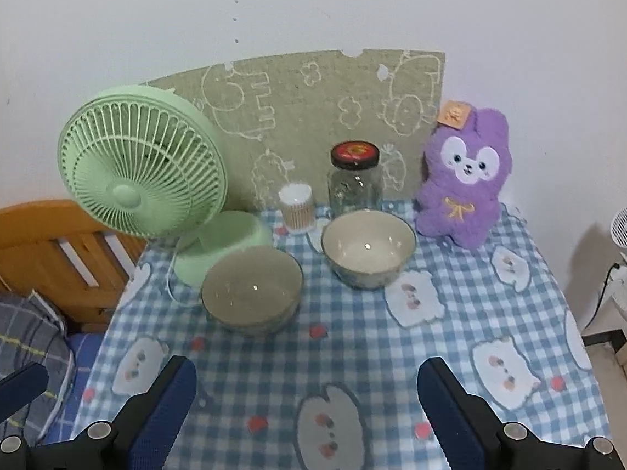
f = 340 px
Prompt: On a mirror-reversed display of this view, which side of the green fan at pixel (139, 153) would the jar at pixel (356, 176) show up on, left or right? Return JSON.
Response: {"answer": "left"}

Prompt: To slide the purple plush at pixel (468, 163) until it touches the jar at pixel (356, 176), which way, left or right, must the purple plush at pixel (468, 163) be pushed as seen in the image? Return JSON.
Response: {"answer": "left"}

Prompt: Copying the photo's arrangement of the purple plush at pixel (468, 163) and the green fan at pixel (139, 153) onto a shelf, which side would the green fan at pixel (139, 153) occupy, right or left? Return JSON.
Response: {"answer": "left"}

